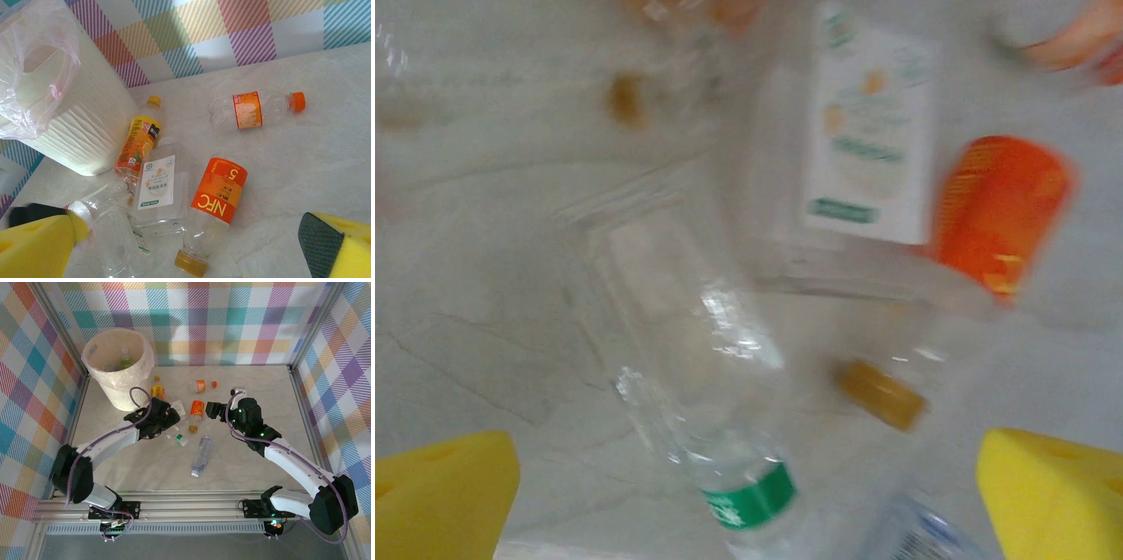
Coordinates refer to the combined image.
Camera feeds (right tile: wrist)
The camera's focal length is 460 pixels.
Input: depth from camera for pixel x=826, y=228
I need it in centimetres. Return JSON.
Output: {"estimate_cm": 17.3}
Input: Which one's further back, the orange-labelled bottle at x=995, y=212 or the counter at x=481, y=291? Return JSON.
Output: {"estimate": "orange-labelled bottle"}
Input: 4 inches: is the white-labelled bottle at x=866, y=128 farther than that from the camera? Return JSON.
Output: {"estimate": true}
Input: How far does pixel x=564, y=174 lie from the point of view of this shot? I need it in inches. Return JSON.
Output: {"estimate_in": 7.1}
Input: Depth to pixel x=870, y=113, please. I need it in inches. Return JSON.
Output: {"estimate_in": 7.1}
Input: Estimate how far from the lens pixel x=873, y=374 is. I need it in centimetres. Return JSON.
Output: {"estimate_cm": 21.1}
